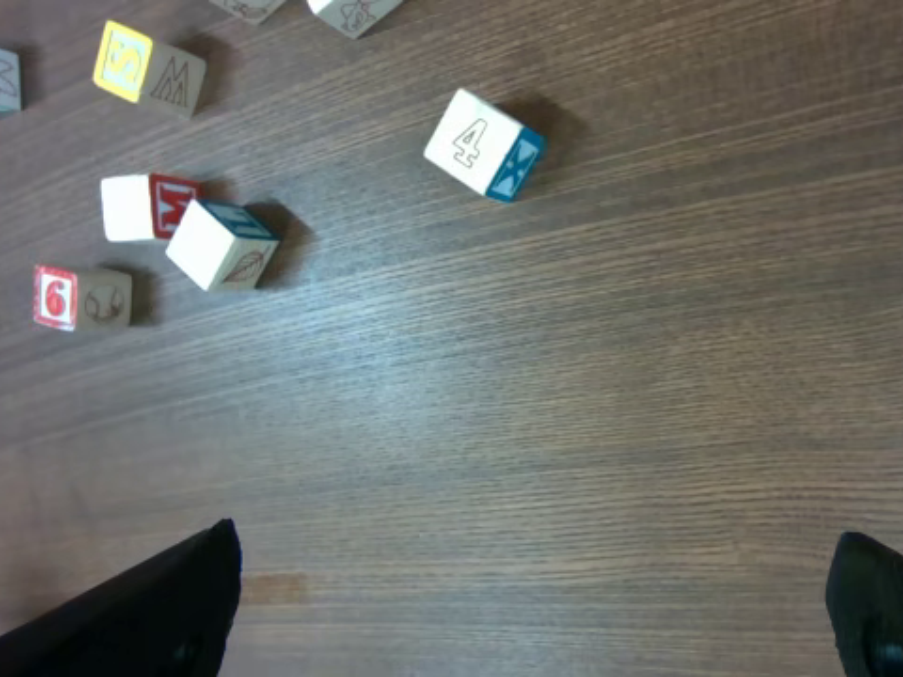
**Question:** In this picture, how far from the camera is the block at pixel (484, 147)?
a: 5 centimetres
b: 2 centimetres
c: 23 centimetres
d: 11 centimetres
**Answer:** c

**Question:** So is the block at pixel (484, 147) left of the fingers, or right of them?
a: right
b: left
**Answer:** b

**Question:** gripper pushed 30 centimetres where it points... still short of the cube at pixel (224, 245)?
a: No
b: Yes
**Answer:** a

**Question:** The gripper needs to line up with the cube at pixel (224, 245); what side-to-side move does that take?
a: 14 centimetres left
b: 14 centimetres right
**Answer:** a

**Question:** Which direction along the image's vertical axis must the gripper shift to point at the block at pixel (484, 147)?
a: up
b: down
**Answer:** a

